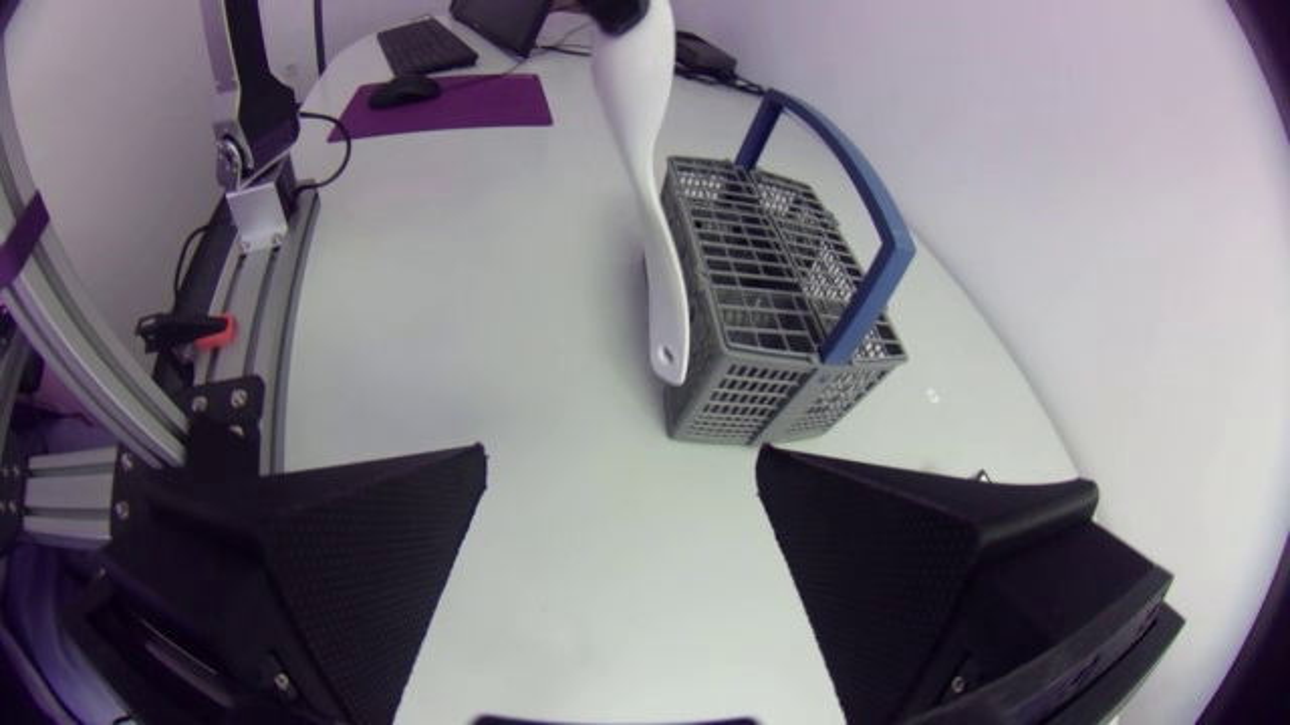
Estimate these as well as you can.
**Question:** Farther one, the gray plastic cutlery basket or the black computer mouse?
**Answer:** The black computer mouse.

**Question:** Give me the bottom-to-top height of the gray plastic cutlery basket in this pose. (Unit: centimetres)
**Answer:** 17.5 centimeters.

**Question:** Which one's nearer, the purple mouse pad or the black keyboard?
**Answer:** The purple mouse pad.

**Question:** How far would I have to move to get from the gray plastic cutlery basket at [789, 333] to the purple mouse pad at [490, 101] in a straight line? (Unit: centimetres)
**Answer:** 63.7 centimeters.

